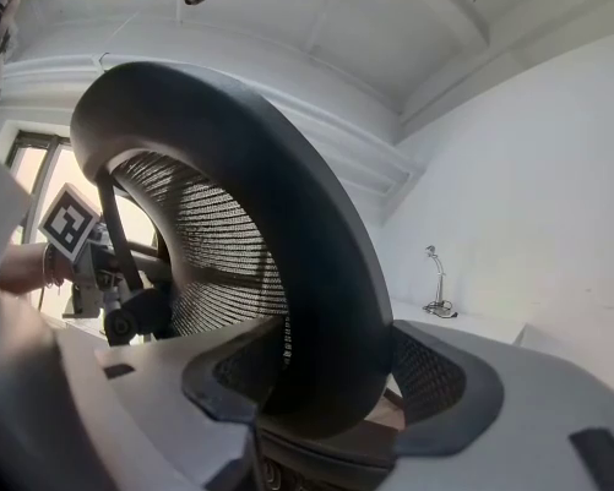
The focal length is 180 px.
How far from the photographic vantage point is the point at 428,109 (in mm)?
1364

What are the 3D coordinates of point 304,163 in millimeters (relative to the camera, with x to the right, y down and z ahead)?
(-2, -31, 68)

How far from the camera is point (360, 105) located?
1652mm

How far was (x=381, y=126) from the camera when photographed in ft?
5.660

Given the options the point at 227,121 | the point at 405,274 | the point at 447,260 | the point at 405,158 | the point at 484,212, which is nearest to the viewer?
the point at 227,121

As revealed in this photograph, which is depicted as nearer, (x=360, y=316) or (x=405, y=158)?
(x=360, y=316)

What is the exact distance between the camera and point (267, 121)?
65mm

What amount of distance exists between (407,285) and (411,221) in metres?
0.555

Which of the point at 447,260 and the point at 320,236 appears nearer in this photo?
the point at 320,236

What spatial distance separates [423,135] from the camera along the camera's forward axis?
4.449 ft

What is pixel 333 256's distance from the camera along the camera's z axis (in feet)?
0.240

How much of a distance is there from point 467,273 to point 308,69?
232.2 centimetres

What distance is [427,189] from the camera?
1.267 metres

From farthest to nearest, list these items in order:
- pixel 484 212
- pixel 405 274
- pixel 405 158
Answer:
pixel 405 274, pixel 405 158, pixel 484 212

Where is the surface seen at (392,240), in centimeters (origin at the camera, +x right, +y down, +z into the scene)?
(78.9, -4.1, 158.5)

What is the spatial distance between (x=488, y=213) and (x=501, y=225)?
119 mm

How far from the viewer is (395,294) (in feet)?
4.699

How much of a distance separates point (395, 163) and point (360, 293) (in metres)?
1.632

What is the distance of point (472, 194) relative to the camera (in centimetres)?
88.6

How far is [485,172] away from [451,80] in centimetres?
124.5

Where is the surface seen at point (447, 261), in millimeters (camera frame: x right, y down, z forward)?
(941, 121, 1025)

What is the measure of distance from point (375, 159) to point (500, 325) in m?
1.443

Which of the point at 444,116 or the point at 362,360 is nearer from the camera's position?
the point at 362,360
